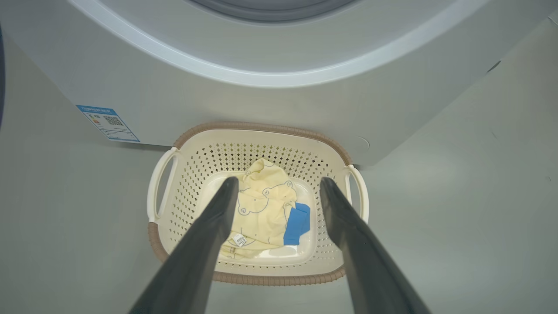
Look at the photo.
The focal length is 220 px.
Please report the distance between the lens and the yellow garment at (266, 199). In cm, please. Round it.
40 centimetres

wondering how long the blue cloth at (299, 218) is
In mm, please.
76 millimetres

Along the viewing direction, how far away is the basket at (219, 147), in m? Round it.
0.39 metres

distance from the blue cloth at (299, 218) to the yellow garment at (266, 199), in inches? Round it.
3 inches

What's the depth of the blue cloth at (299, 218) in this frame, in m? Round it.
0.40 metres

